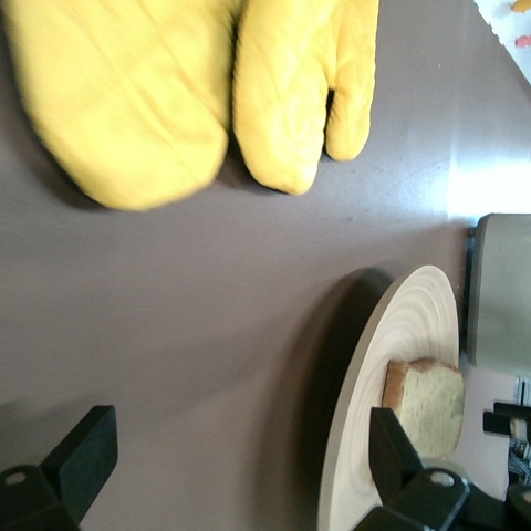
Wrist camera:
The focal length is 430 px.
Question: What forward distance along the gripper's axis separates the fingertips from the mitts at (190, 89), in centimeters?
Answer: 2.3

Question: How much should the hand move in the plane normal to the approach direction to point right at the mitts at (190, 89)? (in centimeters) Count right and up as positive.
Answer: [-2.2, 13.5]

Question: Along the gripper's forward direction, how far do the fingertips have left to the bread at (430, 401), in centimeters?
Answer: 22.0

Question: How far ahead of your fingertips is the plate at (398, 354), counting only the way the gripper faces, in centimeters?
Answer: 20.5

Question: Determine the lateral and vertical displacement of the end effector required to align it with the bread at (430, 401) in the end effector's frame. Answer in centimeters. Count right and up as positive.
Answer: [15.7, -7.7]

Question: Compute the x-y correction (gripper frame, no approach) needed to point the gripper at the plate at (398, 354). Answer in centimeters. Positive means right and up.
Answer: [12.1, -2.9]

